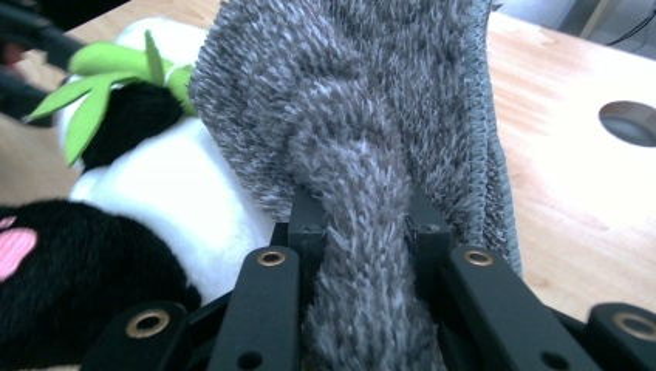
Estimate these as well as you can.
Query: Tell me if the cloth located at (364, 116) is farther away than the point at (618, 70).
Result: no
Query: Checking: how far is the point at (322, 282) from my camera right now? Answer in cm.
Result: 7.7 cm
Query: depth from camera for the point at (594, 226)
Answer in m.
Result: 0.210 m
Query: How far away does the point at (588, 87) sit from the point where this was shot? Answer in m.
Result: 0.278 m
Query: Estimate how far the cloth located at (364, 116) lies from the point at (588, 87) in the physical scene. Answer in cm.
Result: 28.4 cm
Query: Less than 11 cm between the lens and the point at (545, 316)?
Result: yes
